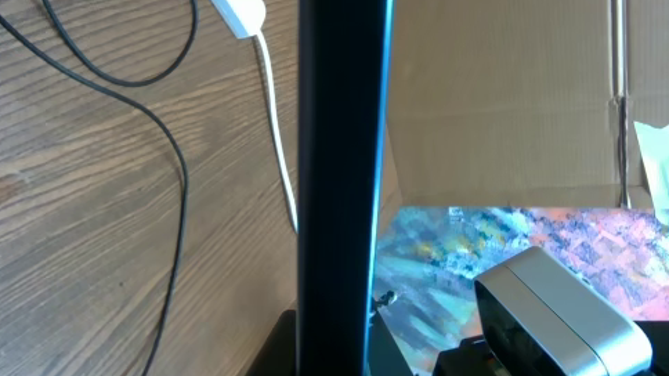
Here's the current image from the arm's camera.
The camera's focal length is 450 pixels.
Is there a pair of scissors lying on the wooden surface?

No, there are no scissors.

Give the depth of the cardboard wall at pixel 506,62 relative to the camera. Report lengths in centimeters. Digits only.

86.2

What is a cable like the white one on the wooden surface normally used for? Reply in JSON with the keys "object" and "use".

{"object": "white cable", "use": "carrying power or data between devices"}

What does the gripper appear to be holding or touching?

A long, slim black object

